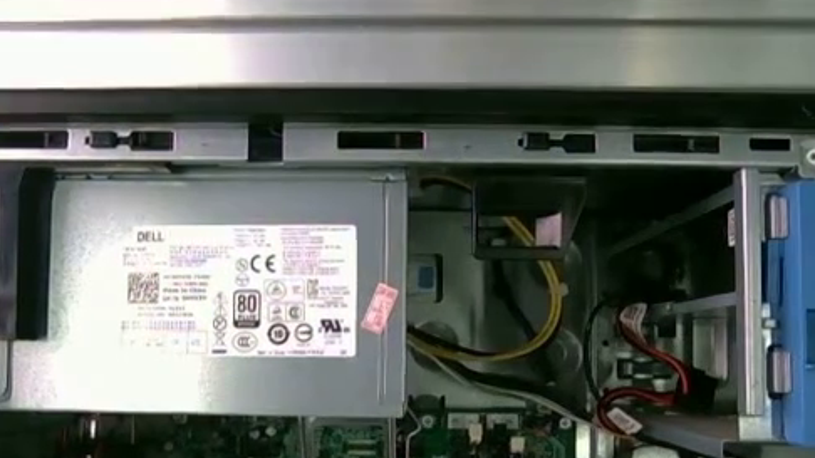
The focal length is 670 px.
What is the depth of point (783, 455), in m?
0.306
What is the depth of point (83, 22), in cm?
20.1
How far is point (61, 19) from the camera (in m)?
0.202
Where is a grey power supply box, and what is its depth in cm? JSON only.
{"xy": [230, 294], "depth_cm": 21.4}
